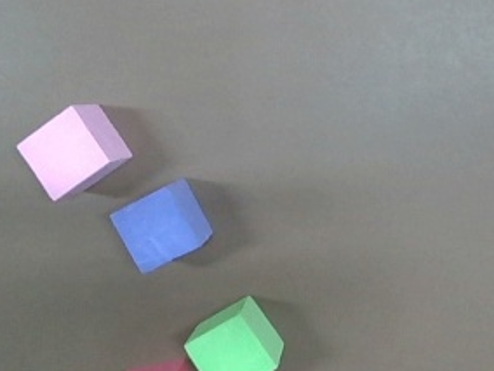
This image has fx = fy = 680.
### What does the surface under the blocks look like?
A plain, smooth grey-brown surface

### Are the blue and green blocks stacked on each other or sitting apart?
Sitting apart

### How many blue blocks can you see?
I can see one blue block.

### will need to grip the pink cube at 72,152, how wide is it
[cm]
8.1 centimeters

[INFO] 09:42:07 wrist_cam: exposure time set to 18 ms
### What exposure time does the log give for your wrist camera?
18 ms

